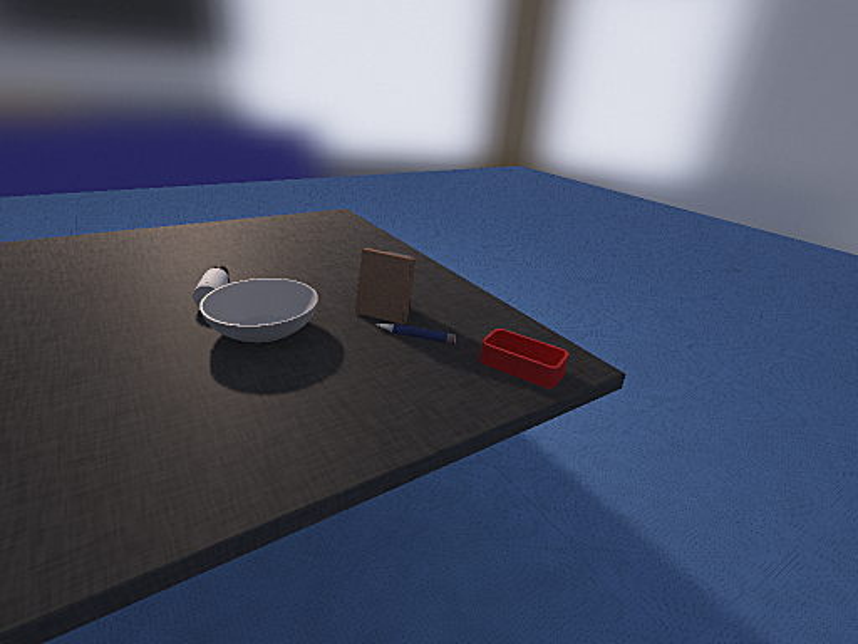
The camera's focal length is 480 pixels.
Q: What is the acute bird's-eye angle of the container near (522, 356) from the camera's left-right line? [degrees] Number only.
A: 33
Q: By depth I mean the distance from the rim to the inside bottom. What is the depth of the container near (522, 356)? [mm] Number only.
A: 30
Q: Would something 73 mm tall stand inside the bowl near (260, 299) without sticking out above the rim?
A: No.
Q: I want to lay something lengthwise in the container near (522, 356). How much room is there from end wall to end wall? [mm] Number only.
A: 112
